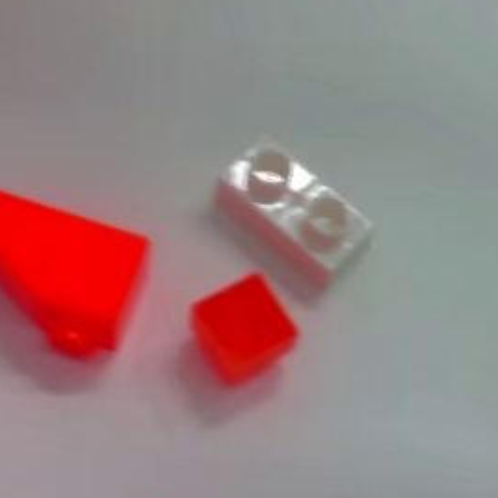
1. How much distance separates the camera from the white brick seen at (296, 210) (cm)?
Approximately 23.4 cm
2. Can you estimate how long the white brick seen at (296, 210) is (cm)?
Approximately 3.2 cm
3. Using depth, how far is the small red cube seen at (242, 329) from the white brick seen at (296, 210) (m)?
Approximately 0.030 m
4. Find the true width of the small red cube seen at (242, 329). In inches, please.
Approximately 0.7 in
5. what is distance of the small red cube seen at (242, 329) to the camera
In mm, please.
Approximately 217 mm
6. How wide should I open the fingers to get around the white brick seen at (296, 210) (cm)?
Approximately 1.7 cm
